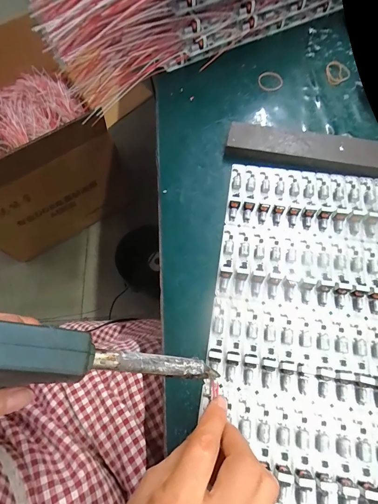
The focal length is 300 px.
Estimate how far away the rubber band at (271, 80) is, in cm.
36.5
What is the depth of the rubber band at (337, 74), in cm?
36.7
